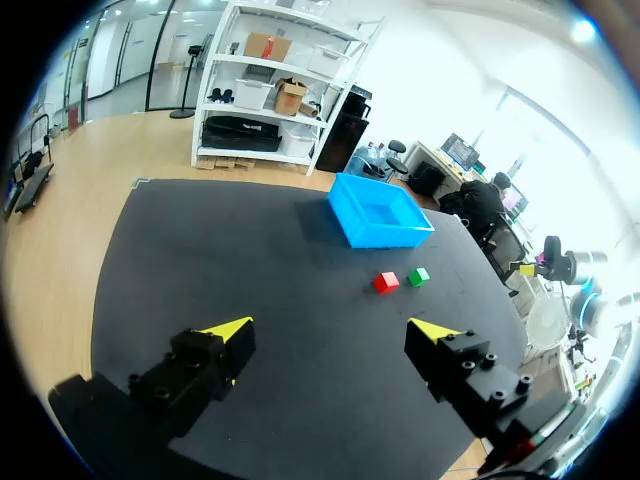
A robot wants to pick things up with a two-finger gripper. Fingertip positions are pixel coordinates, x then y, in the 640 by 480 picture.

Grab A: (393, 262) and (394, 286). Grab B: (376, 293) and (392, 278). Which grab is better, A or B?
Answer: B

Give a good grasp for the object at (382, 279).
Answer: [[374, 272], [395, 296]]

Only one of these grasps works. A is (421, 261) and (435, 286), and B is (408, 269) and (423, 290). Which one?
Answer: B

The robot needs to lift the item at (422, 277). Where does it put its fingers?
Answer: [[412, 269], [422, 290]]

